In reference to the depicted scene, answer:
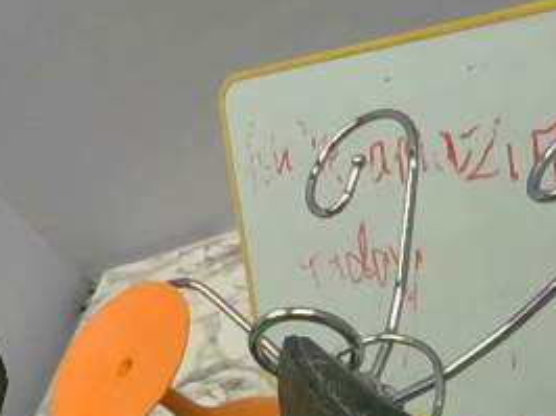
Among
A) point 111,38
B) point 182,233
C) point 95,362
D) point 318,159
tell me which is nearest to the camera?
point 95,362

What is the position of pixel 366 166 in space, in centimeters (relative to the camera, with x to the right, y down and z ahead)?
(6.3, -3.0, 61.3)

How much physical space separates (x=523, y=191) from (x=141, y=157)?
51.5cm

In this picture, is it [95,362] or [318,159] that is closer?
[95,362]

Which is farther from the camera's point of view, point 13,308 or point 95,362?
point 13,308

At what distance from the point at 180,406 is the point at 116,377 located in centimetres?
5.0

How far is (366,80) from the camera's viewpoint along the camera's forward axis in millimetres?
599

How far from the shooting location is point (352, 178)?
0.613m

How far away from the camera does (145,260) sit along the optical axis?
106.2 cm

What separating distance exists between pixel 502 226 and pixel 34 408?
0.688 m

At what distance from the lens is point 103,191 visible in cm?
99.9

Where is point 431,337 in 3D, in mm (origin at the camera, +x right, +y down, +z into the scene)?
(108, 93, 599)

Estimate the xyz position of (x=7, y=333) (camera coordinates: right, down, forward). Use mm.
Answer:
(-346, 160, 1008)

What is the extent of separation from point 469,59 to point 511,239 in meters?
0.117

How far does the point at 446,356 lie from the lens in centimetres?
59.3

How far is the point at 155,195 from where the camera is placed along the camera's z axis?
3.229 feet

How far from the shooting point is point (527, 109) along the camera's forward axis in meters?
0.521

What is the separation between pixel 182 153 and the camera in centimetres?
92.1

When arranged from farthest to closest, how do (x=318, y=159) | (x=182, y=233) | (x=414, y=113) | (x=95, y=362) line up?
1. (x=182, y=233)
2. (x=318, y=159)
3. (x=414, y=113)
4. (x=95, y=362)

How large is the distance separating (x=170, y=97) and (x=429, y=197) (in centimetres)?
37.1

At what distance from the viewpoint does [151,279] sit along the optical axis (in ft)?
3.343

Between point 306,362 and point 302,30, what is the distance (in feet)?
2.191
